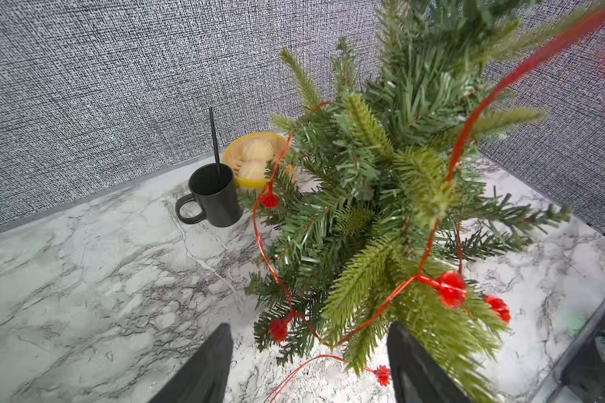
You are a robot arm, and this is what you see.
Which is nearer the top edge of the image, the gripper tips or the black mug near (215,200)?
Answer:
The black mug near (215,200)
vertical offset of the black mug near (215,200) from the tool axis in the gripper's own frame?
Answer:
Down: 86 millimeters
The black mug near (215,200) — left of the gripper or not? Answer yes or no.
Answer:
Yes
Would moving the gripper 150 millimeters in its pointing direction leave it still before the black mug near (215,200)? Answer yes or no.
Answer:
Yes
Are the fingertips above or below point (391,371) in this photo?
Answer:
Above
